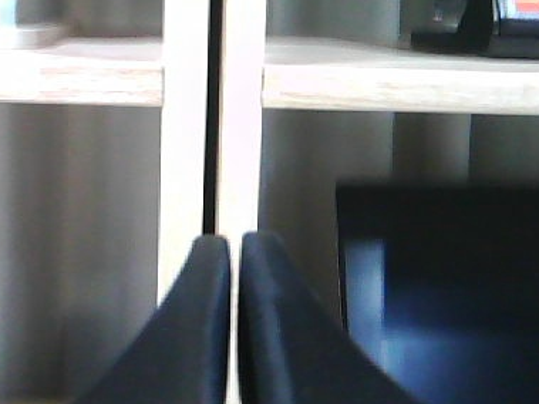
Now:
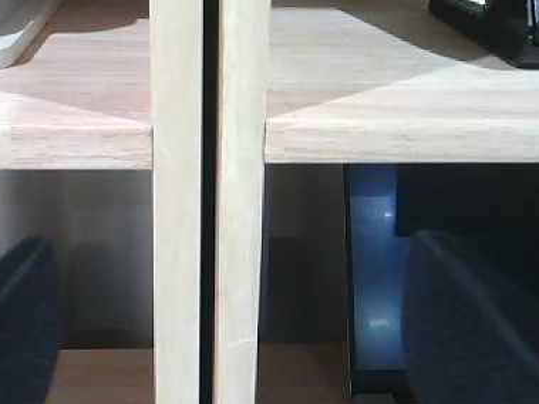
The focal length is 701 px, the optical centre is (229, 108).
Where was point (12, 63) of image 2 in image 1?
[37, 44]
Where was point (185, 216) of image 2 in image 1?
[190, 150]
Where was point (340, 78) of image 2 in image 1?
[330, 59]
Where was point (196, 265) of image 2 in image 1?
[199, 199]
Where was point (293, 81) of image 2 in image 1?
[288, 57]
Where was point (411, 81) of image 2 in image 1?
[393, 62]
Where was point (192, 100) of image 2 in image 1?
[200, 39]
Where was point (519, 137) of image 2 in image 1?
[488, 89]
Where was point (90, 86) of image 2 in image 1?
[107, 53]
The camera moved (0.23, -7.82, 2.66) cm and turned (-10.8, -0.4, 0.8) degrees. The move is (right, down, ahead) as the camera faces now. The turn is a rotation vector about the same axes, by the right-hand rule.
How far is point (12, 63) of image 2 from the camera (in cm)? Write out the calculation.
Match in image 1: (37, 44)
Lens distortion: small
Without the rotation = (37, 44) rotated by (10.8, 0.4, -0.8) degrees = (34, -90)
Shift in y = -90 − 63 = -153 px
Pixels from centre = -90 − 108 = -198 px
Depth = (focal length × move down − pixels from centre × move ahead) / shift = (701 × (-7.82) − (-198) × 2.66) / (-153) = (-5481.82 − (-526.68)) / (-153) = -4955.14 / (-153) = 32.4 cm
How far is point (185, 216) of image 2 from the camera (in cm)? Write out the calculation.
Match in image 1: (190, 150)
Lens distortion: small
Without the rotation = (190, 150) rotated by (10.8, 0.4, -0.8) degrees = (194, 18)
Shift in y = 18 − 216 = -198 px
Pixels from centre = 18 − 108 = -90 px
Depth = (focal length × move down − pixels from centre × move ahead) / shift = (701 × (-7.82) − (-90) × 2.66) / (-198) = (-5481.82 − (-239.4)) / (-198) = -5242.42 / (-198) = 26.5 cm
